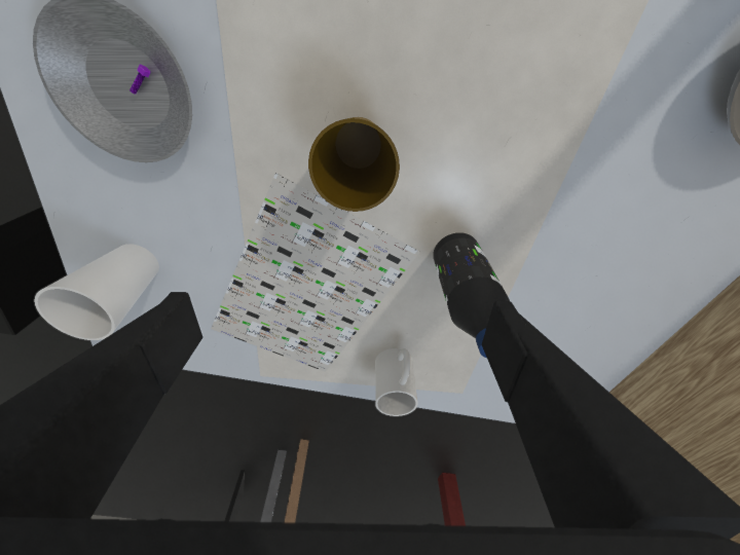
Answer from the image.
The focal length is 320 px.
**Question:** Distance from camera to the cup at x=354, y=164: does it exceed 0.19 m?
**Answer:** yes

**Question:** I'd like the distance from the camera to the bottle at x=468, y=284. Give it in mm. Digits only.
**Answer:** 329

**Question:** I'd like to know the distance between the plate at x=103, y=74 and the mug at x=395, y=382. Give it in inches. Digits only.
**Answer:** 20.0

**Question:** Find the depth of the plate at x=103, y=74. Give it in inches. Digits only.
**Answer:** 12.5

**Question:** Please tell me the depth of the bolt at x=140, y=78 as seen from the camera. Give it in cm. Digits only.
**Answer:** 31.4

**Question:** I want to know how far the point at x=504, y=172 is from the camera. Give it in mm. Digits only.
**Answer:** 372

